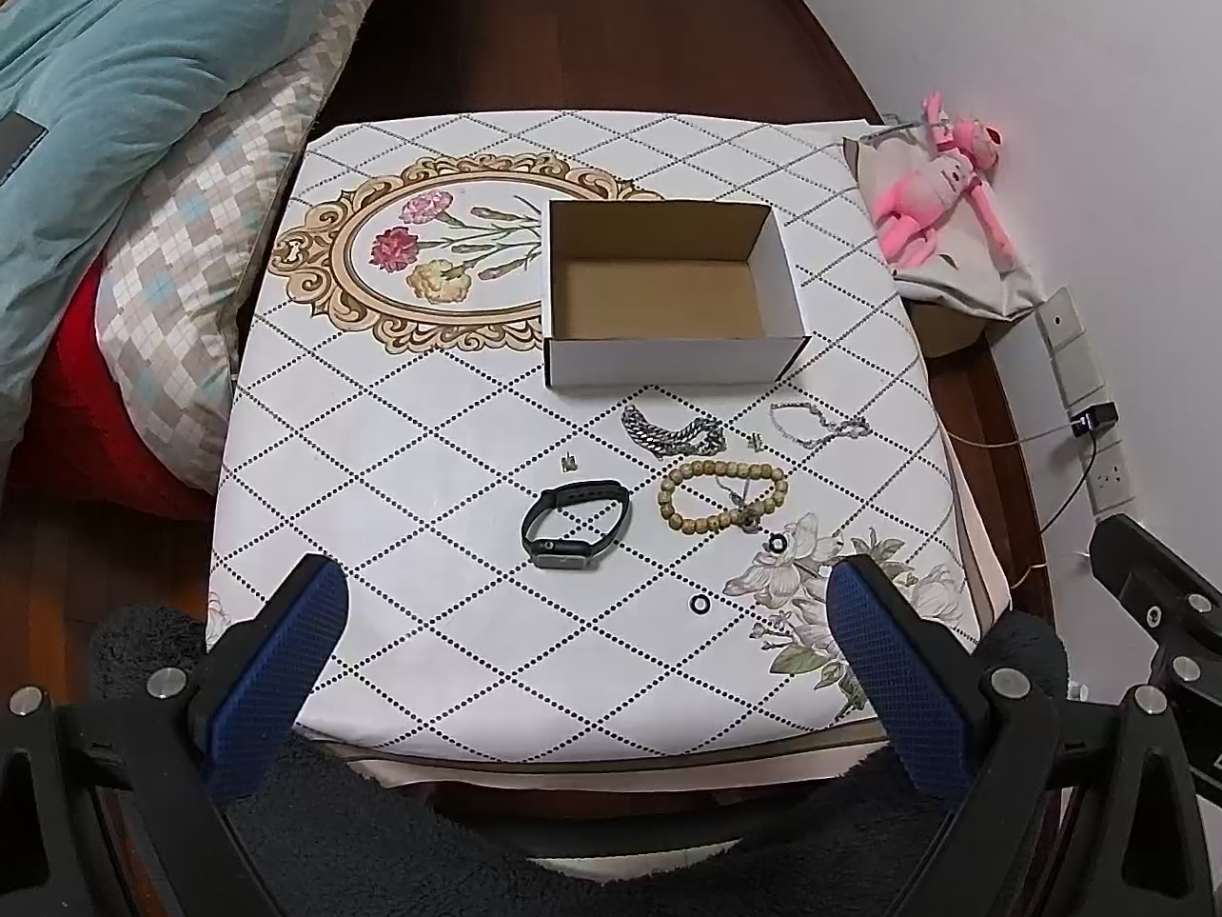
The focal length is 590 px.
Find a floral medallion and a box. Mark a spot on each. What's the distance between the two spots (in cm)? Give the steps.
Floral medallion: pixel (427, 254), depth ≈ 46.5 cm
Box: pixel (655, 293), depth ≈ 45.5 cm
Difference across the image ≈ 18.9 cm
Depth difference = 46.5 − 45.5 = 1.0 cm
Distance = √(difference across the image² + depth difference²) = √(18.9² + 1.0²) = 18.9 cm
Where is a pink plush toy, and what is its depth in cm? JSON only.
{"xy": [914, 207], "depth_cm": 83.2}
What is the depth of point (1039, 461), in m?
0.753
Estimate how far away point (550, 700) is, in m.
0.329
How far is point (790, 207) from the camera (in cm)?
50.9
